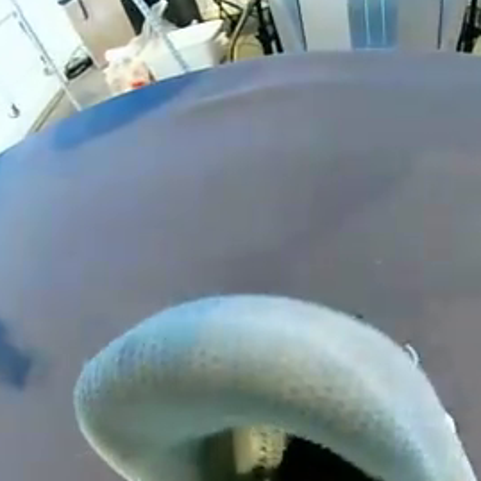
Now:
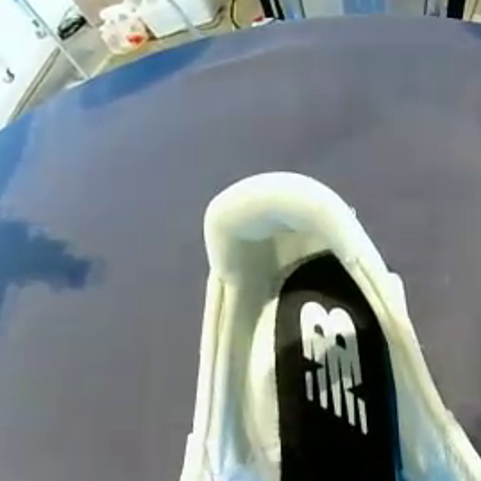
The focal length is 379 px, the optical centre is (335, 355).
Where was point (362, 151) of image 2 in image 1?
[387, 213]
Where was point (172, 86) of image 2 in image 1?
[152, 126]
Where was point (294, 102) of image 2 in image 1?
[297, 148]
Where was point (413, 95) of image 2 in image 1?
[446, 142]
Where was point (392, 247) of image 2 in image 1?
[433, 351]
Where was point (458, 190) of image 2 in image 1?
out of view
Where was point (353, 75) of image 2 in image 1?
[370, 116]
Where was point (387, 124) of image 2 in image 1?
[417, 178]
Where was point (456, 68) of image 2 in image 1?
out of view
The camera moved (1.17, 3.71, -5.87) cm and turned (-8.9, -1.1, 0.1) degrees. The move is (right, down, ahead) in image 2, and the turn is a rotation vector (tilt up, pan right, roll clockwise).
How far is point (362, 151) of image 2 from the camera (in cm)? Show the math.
Same point in image 1: (387, 213)
Lens distortion: too large to triangulate
Depth by eye ≈ 22.8 cm
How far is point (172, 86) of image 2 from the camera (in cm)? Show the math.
Same point in image 1: (152, 126)
Lens distortion: too large to triangulate
Depth by eye ≈ 26.2 cm
